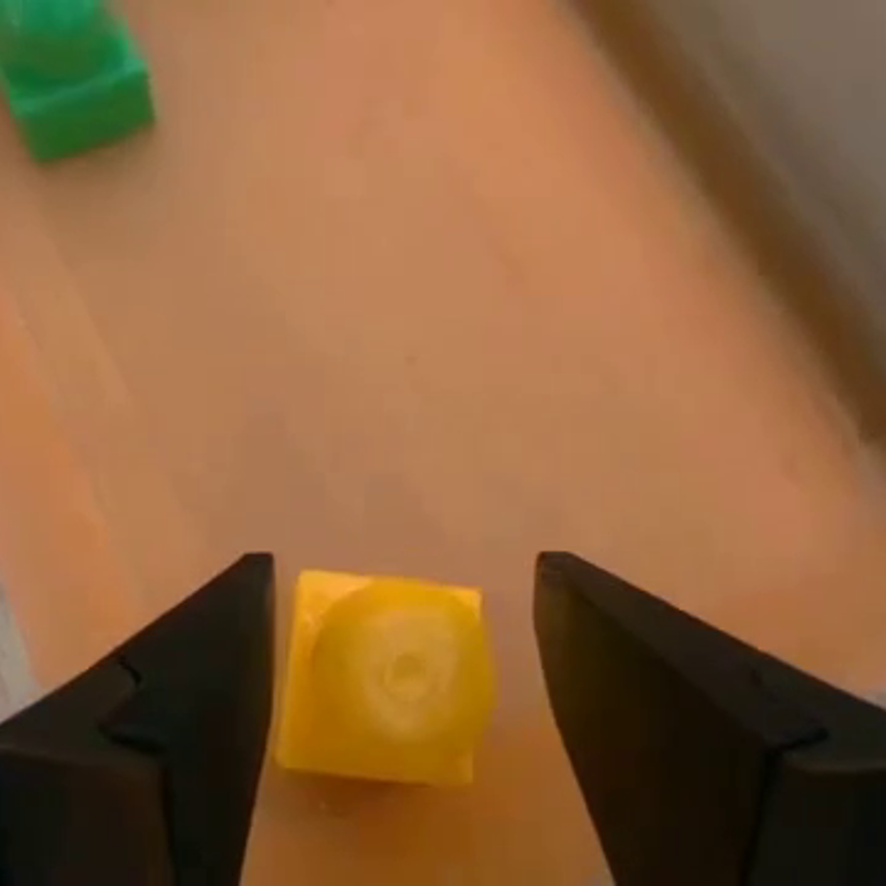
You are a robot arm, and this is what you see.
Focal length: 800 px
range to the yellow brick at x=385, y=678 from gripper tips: 1.4 cm.
